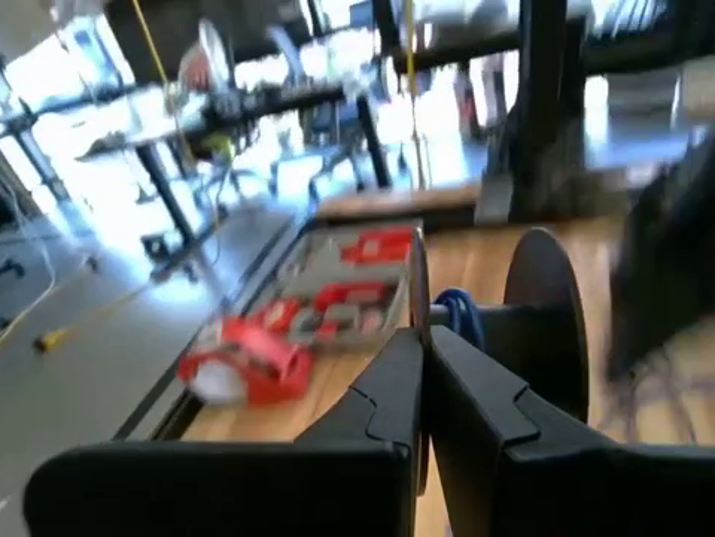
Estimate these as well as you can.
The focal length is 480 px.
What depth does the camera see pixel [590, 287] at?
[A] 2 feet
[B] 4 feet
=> A
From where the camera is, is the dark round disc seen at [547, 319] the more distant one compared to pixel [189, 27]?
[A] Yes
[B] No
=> B
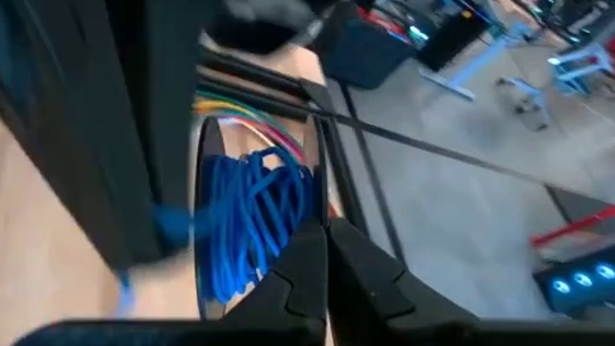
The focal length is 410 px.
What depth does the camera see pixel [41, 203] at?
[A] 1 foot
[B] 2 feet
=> A
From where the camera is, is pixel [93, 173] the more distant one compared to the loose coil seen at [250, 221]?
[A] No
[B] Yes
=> A
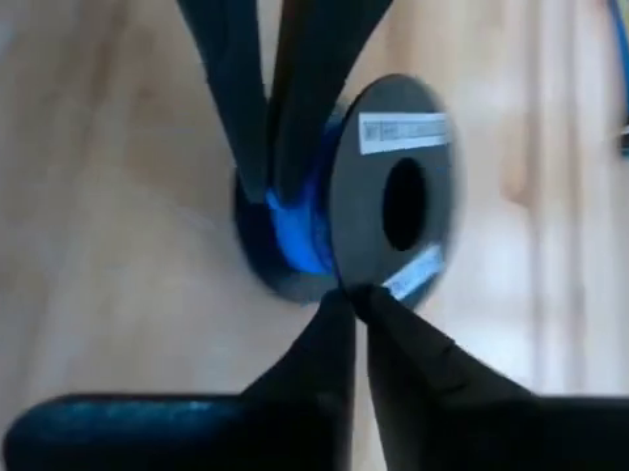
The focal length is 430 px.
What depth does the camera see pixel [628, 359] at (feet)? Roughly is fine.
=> 1 foot
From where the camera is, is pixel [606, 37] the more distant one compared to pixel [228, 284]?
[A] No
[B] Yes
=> B
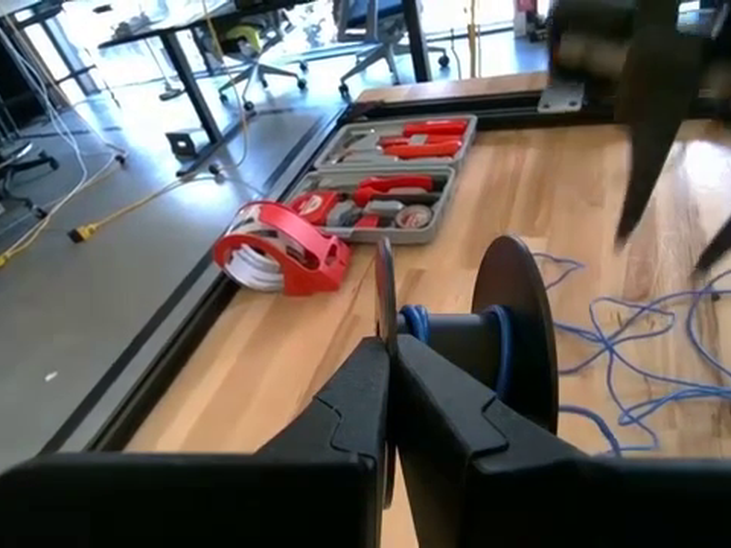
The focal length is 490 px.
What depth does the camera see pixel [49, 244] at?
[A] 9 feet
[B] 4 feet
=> A
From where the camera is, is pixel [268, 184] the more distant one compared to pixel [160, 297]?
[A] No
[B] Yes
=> B
